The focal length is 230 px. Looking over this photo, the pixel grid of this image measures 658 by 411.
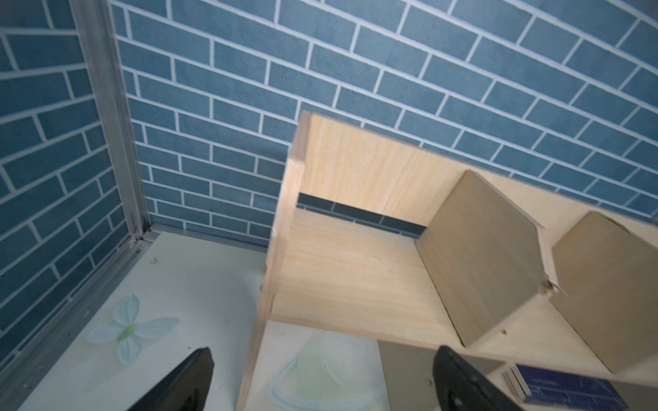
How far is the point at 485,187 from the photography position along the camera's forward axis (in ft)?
0.79

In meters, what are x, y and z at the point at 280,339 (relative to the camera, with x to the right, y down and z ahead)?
(-0.078, 0.214, 0.427)

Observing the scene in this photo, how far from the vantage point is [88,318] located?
385 mm

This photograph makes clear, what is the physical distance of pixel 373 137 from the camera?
0.806ft

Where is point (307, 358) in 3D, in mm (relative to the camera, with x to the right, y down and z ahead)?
(-28, 241, 416)

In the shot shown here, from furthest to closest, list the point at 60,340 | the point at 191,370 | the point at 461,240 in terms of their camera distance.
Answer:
the point at 60,340 > the point at 461,240 > the point at 191,370

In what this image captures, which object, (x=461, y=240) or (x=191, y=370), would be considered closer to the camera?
(x=191, y=370)

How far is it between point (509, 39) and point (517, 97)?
96 mm

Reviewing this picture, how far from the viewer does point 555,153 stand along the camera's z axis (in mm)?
490

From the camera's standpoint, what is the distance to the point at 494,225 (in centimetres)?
22.3

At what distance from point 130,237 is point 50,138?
255 millimetres

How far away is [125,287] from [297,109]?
448mm

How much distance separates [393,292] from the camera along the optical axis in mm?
250

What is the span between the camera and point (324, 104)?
429 mm

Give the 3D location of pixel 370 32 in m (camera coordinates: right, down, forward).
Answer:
(0.076, -0.276, 0.371)

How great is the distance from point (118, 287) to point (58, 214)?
0.15m

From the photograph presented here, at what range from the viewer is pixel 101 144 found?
42.7 cm

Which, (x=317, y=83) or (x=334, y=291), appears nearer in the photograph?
(x=334, y=291)

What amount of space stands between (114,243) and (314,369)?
0.50 meters

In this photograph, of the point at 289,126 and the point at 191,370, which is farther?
the point at 289,126

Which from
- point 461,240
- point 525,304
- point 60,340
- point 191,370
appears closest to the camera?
point 191,370

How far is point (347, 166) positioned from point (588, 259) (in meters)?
0.33

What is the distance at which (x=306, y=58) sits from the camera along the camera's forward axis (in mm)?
390
